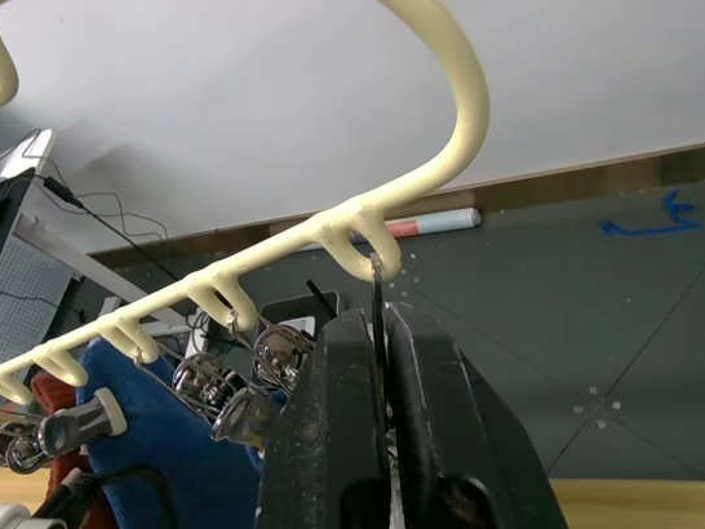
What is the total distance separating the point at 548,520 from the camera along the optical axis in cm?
6.1

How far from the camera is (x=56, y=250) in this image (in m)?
1.084

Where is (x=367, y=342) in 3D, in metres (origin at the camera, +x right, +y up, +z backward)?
(0.002, -0.012, -0.079)

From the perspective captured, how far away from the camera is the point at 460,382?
72 millimetres

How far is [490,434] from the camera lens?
0.215 ft

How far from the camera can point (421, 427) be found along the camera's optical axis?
0.210ft

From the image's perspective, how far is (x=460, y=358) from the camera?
0.255 ft

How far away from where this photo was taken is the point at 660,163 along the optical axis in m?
1.051

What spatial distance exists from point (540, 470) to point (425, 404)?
0.053 ft

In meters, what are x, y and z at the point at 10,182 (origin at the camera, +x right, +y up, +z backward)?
(-0.699, 0.168, -0.995)

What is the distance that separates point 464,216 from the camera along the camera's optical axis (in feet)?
4.063
